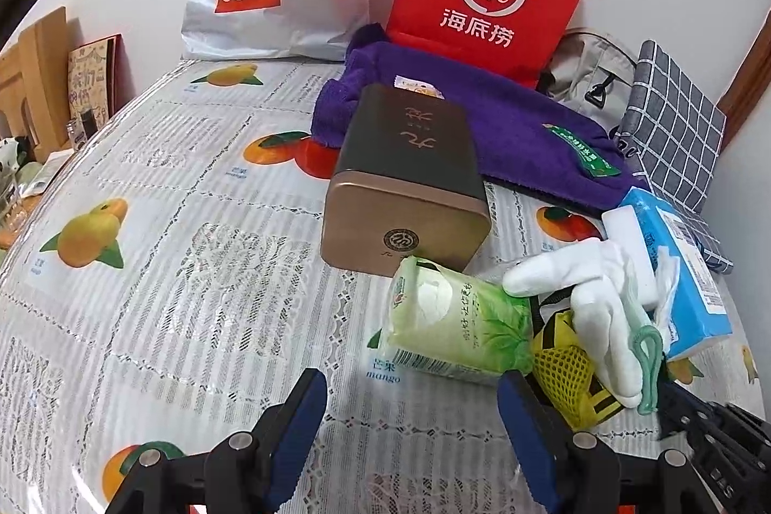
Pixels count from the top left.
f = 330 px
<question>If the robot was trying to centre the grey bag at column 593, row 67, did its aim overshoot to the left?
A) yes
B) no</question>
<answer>A</answer>
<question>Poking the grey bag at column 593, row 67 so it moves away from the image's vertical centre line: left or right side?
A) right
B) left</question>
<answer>B</answer>
